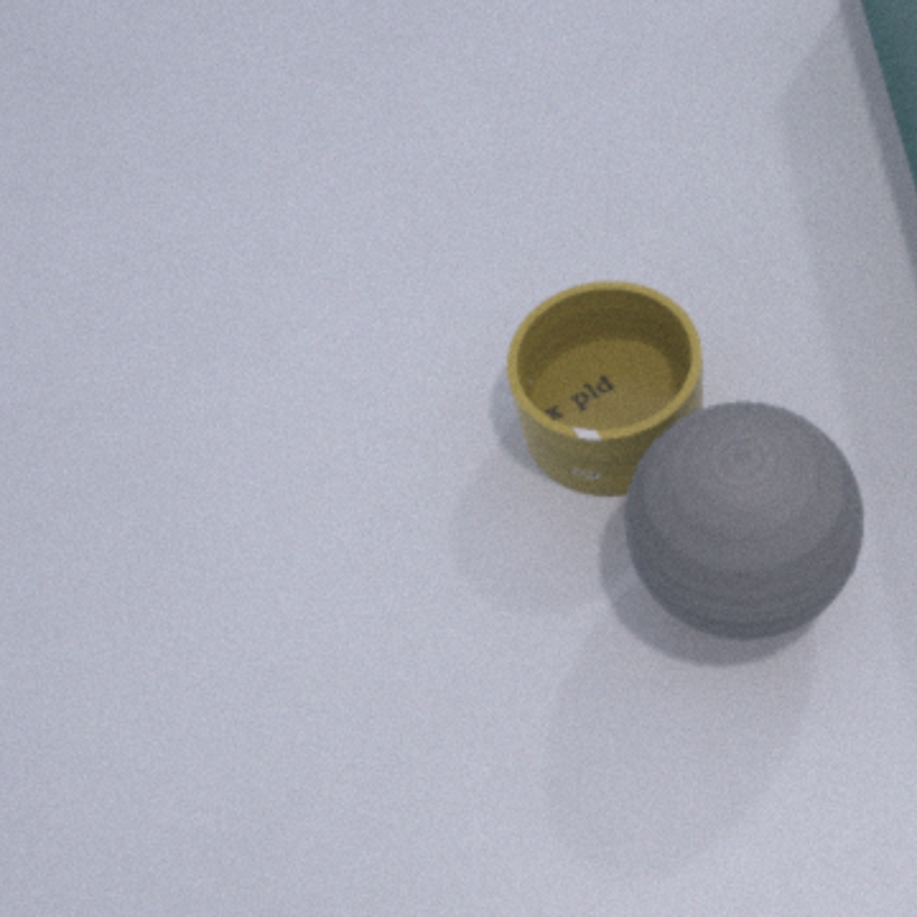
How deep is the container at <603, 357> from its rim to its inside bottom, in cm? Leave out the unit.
2

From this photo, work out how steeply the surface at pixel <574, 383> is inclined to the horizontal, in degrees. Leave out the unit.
0

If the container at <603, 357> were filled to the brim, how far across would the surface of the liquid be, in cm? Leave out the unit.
4

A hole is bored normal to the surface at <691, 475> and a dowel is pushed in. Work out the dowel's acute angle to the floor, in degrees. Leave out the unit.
65

